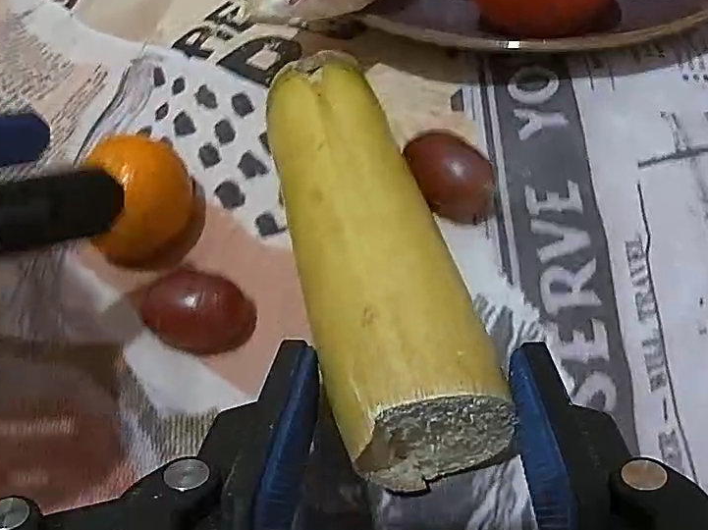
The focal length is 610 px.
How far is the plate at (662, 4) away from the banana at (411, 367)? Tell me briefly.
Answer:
14.9 cm
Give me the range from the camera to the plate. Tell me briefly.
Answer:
It's roughly 18.0 cm from the lens.
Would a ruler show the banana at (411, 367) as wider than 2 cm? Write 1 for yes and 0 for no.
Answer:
1
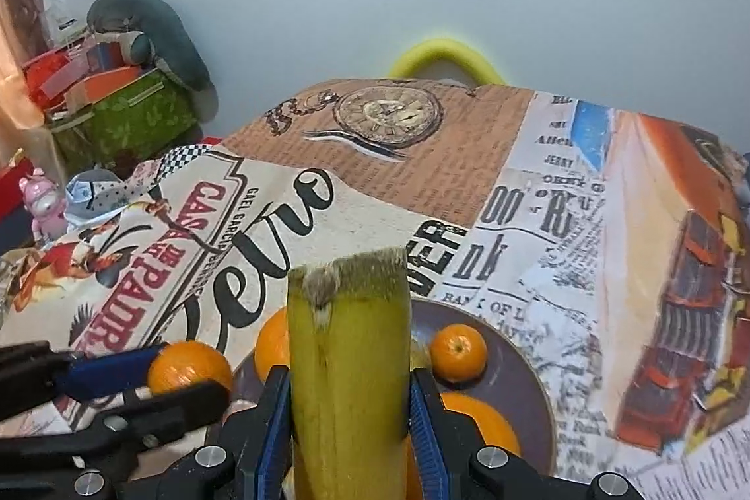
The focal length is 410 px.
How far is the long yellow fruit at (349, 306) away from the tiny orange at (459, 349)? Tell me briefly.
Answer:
14.3 cm
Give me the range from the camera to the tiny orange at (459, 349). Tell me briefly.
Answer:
It's roughly 22.2 cm from the lens.
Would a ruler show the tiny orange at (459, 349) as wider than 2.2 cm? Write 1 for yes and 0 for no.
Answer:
1
